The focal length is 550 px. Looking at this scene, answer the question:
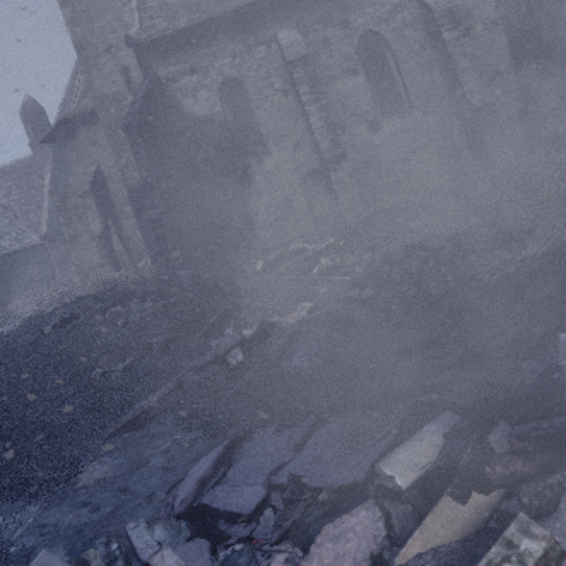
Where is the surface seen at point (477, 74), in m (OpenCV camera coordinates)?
(5.39, -5.80, 14.33)

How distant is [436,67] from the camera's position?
1534 cm

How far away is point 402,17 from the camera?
49.4ft

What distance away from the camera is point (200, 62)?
50.7ft

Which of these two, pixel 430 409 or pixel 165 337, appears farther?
pixel 165 337

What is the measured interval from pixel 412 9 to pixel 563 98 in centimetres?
519

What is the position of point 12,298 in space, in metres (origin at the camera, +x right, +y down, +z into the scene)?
(-13.81, 0.55, 28.53)

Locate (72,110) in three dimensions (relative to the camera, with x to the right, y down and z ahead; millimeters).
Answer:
(-8759, -7249, 21853)

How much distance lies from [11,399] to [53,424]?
1834mm

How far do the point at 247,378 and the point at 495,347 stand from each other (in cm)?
300

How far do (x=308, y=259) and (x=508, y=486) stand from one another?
8.34 metres

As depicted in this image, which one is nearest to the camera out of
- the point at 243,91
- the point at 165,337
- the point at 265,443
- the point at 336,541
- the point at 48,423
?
the point at 336,541

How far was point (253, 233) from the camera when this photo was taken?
54.3ft

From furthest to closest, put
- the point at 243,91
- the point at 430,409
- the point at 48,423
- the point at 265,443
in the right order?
the point at 243,91 → the point at 48,423 → the point at 265,443 → the point at 430,409

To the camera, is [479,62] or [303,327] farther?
[479,62]

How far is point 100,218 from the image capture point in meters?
22.2

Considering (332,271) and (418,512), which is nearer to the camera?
(418,512)

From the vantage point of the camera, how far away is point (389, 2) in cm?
1497

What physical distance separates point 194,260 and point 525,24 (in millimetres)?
12152

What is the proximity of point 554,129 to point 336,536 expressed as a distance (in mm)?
15966

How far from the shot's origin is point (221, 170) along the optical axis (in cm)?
1615

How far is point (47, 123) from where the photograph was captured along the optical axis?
38.2 metres

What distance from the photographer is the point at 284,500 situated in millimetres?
3999
